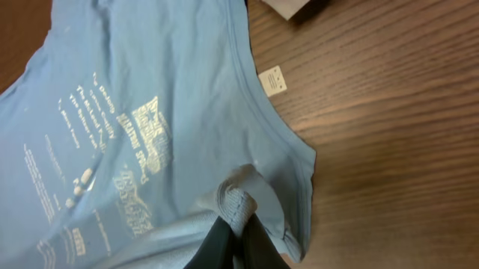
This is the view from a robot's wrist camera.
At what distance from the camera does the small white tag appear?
Close to 24.9 cm.

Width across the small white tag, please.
2.2 cm or so.

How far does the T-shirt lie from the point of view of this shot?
It's about 31.8 cm away.

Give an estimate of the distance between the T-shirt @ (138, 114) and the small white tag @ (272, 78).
About 18.2 cm.

